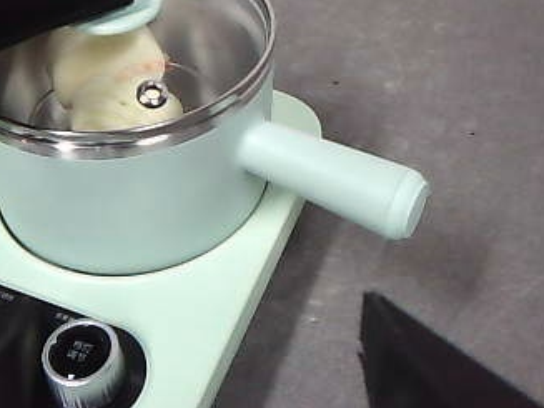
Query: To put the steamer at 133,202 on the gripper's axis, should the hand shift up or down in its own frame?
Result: down
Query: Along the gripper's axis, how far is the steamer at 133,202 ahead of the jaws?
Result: 19.7 cm
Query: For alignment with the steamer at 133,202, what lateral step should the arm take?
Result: 2.8 cm left
